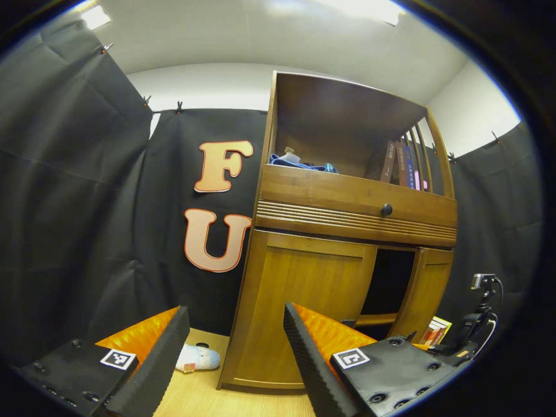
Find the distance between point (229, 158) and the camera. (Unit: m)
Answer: Maybe 1.006 metres.
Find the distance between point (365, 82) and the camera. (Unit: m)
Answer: Maybe 1.422 metres.
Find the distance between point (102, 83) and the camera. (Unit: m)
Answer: Maybe 0.481 metres.
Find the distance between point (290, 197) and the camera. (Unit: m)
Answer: Maybe 0.431 metres.
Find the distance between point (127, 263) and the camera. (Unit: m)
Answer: Maybe 0.769 metres.
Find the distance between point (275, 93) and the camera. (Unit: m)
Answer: Maybe 0.551 metres.
